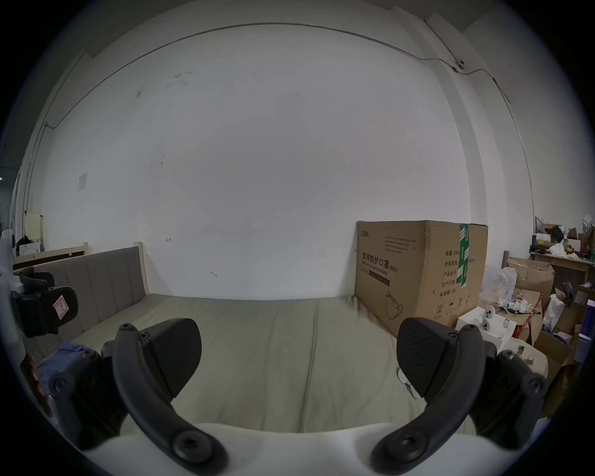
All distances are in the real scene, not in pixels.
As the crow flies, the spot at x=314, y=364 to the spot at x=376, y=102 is 169.1 centimetres.
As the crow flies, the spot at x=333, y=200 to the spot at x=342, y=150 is 35.0 centimetres.
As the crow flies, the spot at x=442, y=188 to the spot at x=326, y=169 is 106.3 centimetres.
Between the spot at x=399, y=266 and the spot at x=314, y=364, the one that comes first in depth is the spot at x=314, y=364.
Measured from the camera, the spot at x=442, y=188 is 113.7 centimetres away.
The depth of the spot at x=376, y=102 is 103.1 centimetres.
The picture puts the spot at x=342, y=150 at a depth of 104.2 centimetres.
